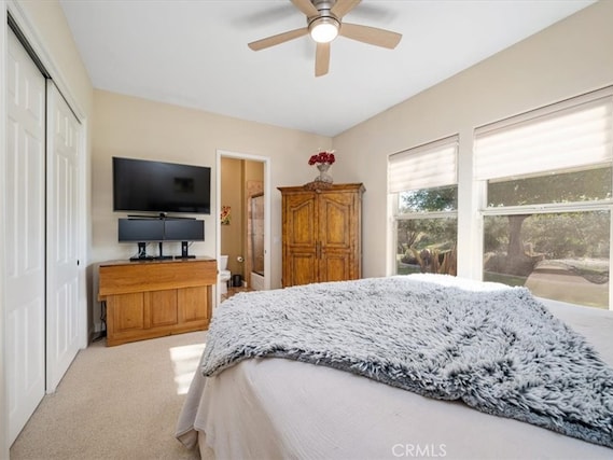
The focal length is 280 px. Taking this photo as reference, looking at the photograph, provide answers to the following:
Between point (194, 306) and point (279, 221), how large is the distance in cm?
171

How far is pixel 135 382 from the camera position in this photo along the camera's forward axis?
6.73 ft

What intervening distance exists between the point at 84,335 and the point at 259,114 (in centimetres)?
314

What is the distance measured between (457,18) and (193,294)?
341 cm

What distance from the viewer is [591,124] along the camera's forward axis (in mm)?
1955

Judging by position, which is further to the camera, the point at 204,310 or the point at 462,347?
the point at 204,310

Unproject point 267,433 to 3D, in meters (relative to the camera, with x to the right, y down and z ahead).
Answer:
(-0.10, 0.50, 0.69)

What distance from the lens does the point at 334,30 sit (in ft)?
6.10

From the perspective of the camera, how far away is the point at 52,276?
6.06 feet

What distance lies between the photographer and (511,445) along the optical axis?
53 centimetres

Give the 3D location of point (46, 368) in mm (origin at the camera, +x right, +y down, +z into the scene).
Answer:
(-1766, 943, 1850)

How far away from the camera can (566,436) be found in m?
0.55

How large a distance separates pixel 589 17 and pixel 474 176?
1.21 metres

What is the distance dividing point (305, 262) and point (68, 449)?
276 centimetres

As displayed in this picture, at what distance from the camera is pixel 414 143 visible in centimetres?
319

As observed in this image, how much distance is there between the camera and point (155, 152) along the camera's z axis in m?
3.30

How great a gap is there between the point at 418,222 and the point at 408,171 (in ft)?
1.98

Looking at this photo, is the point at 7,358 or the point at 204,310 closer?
the point at 7,358

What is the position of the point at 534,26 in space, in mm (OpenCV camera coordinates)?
(1692, -1512, 2120)

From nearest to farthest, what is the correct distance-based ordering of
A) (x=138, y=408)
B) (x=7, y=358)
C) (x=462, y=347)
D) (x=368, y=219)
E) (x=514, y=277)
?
(x=462, y=347) → (x=7, y=358) → (x=138, y=408) → (x=514, y=277) → (x=368, y=219)

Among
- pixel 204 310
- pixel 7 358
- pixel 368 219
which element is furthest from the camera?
pixel 368 219

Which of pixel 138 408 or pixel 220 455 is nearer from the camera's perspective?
pixel 220 455

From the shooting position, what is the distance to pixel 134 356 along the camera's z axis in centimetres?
248
